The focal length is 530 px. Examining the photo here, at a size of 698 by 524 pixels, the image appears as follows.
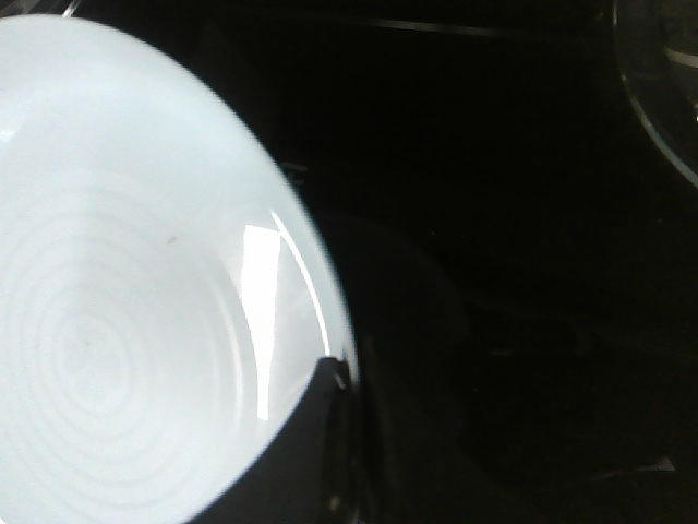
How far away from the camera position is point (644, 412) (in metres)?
0.169

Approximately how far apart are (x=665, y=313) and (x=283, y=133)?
0.510 feet

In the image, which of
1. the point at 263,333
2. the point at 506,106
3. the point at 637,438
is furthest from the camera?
the point at 506,106

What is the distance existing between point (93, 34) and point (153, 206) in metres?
0.046

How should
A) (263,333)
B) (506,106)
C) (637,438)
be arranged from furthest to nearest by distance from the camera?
(506,106) → (637,438) → (263,333)

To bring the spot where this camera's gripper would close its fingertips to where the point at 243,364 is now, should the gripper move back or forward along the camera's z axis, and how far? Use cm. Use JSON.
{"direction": "forward", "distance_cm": 2.5}

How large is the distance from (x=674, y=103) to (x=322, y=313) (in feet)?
0.427

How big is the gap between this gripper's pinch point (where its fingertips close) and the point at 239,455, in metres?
0.048

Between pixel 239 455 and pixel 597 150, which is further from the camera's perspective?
pixel 597 150

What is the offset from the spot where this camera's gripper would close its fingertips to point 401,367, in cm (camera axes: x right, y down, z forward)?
(1.7, 1.1, 7.7)

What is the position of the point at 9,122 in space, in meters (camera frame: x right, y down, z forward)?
(-0.101, -0.038, 0.158)

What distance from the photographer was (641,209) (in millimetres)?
179

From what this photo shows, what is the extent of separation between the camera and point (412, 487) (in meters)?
0.068

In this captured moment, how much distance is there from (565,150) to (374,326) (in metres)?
0.093

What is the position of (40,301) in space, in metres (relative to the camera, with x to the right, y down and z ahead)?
(-0.095, 0.016, 0.164)

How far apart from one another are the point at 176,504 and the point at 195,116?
0.109m

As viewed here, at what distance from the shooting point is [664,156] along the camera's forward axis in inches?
6.77

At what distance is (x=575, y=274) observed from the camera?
0.182 meters

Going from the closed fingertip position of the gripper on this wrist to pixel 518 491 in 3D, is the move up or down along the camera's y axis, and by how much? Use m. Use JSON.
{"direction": "down", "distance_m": 0.047}

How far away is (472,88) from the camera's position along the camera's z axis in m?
0.202

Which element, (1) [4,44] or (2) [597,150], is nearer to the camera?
(1) [4,44]

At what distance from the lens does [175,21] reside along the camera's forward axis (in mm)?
256

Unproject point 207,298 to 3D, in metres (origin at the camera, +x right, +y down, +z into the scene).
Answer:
(-0.039, 0.013, 0.145)

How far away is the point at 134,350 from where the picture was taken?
155mm

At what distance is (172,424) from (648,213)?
0.533 feet

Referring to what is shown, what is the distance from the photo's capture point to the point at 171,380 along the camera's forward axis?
151mm

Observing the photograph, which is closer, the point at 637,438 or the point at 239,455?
the point at 239,455
